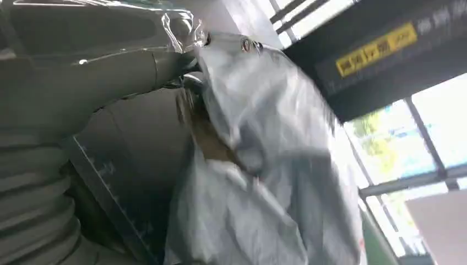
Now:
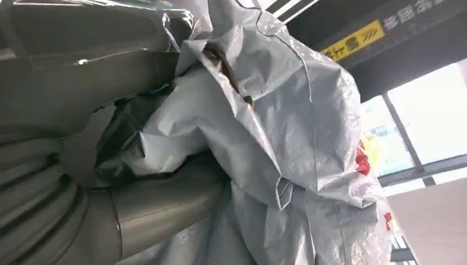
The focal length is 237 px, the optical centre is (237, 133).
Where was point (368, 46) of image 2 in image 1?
[401, 49]
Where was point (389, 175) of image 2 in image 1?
[408, 178]
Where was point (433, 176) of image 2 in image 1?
[457, 179]
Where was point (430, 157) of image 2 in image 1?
[453, 160]
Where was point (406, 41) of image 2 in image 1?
[440, 43]
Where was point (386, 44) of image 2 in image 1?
[419, 47]
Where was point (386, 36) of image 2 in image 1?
[420, 39]
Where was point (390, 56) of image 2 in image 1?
[422, 58]
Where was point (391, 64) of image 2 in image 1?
[423, 67]
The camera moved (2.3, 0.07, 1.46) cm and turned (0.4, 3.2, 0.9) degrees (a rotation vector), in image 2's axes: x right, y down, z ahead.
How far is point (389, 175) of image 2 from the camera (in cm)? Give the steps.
Same point in image 1: (408, 178)
Lens distortion: small
With the camera's turn undone = (408, 178) rotated by (-0.4, -3.2, -0.9) degrees = (389, 176)
Disparity in y = 176 - 175 = 1 px, too small to triangulate
Depth ≈ 213.1 cm
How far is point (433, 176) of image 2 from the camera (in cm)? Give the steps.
Same point in image 1: (457, 179)
Lens distortion: small
With the camera's turn undone = (457, 179) rotated by (-0.4, -3.2, -0.9) degrees = (434, 175)
Disparity in x = 434 - 433 = 1 px, too small to triangulate
Depth ≈ 198.1 cm
